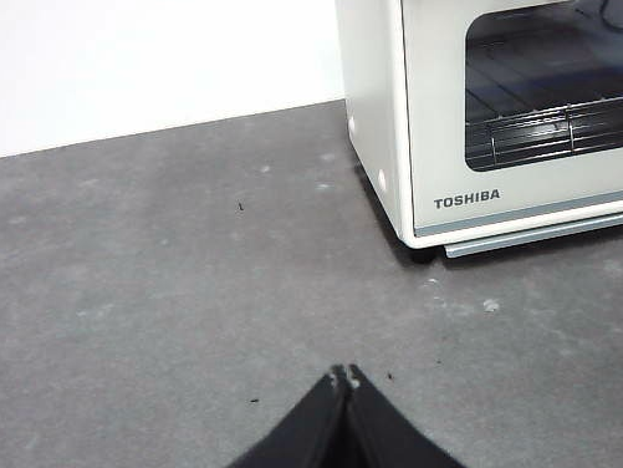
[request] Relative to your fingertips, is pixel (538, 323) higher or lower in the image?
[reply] higher
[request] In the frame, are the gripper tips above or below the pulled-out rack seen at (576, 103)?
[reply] below
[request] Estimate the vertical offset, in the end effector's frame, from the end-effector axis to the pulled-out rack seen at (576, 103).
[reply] up by 4.6 centimetres
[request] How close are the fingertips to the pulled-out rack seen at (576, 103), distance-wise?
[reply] 27.5 centimetres
